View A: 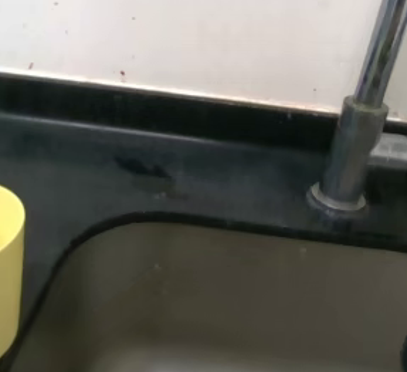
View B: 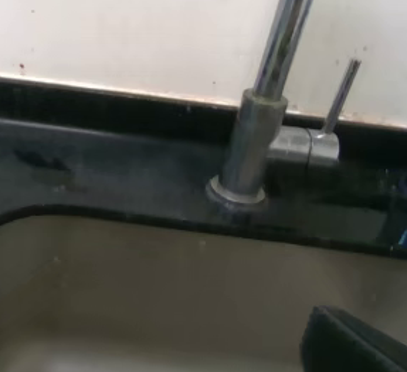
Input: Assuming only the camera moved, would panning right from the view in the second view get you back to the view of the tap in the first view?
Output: No
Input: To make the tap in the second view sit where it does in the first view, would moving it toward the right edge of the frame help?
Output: Yes
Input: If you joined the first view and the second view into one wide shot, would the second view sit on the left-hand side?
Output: No
